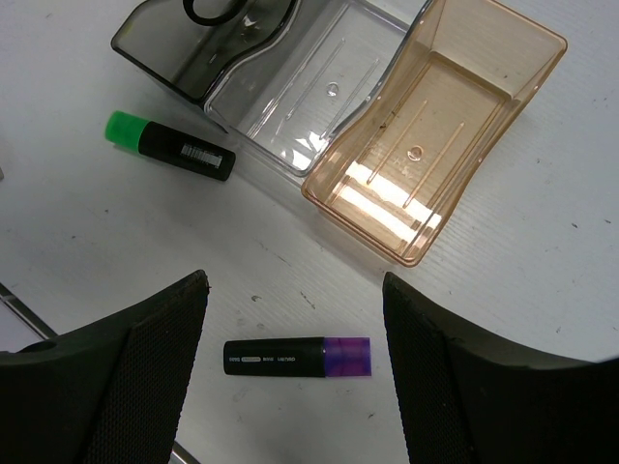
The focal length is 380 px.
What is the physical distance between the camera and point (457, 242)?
0.271 m

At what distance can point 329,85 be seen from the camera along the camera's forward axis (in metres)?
0.294

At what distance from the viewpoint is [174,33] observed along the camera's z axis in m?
0.284

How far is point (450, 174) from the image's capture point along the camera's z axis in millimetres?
276

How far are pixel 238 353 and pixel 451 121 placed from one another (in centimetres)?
23.0

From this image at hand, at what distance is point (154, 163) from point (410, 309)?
263 mm

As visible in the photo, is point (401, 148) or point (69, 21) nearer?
point (401, 148)

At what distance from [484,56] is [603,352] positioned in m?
0.219

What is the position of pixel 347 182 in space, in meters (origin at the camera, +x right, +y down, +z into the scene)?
(0.028, -0.042, 0.284)

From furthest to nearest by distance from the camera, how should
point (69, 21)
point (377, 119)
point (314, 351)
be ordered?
point (69, 21)
point (377, 119)
point (314, 351)

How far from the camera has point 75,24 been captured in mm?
326

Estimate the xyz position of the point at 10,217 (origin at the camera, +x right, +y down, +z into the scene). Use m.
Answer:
(-0.251, -0.017, 0.314)

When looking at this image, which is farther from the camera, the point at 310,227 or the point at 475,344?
the point at 310,227

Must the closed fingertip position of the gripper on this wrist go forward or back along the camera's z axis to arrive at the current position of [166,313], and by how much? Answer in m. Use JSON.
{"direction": "back", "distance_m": 0.043}

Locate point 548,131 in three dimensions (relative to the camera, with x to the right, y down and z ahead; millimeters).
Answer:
(174, -77, 272)

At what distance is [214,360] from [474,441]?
24.3 centimetres

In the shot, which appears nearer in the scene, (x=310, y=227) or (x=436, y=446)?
(x=436, y=446)

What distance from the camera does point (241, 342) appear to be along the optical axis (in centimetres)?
27.4

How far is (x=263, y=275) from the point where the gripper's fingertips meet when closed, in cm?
13.9

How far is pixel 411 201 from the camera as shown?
0.912ft

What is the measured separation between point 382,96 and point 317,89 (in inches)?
2.69

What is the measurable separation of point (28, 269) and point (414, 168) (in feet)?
1.046

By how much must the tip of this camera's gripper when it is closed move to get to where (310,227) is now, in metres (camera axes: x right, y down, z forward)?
(0.007, -0.024, 0.135)

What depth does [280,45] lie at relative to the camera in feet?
0.920

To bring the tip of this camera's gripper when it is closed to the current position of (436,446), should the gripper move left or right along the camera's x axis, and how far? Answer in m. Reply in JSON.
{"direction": "right", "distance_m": 0.035}

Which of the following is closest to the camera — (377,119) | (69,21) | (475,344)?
(475,344)

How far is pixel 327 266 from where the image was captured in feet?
0.920
